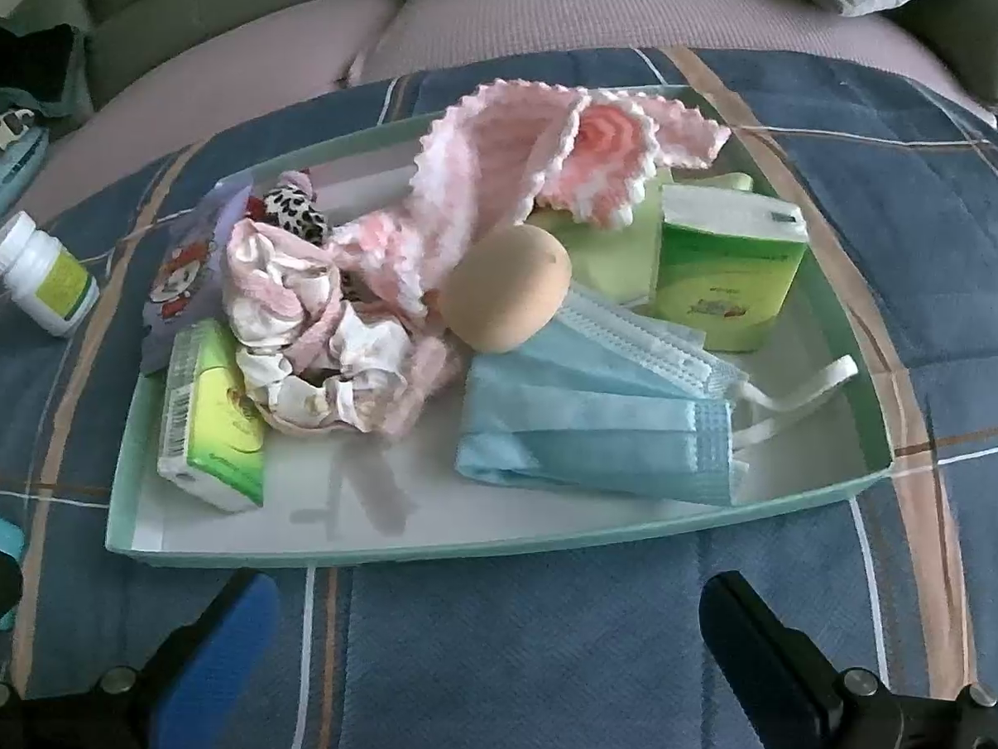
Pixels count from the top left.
Query: Where, right or left, would the floral scrunchie be in a top-bottom flipped copy of the picture?
(a) right
(b) left
Result: (b) left
Query: If this photo were rotated 90 degrees counterclockwise, would the floral scrunchie end up above or below the beige puff?
(a) above
(b) below
Result: (b) below
